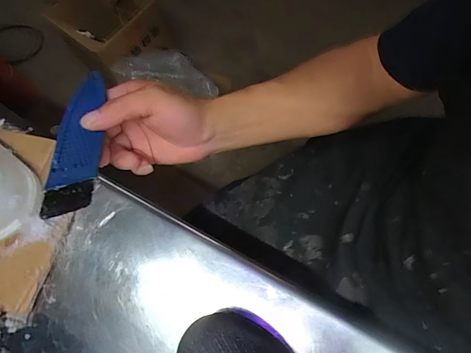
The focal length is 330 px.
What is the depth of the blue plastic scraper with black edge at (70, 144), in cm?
27.6
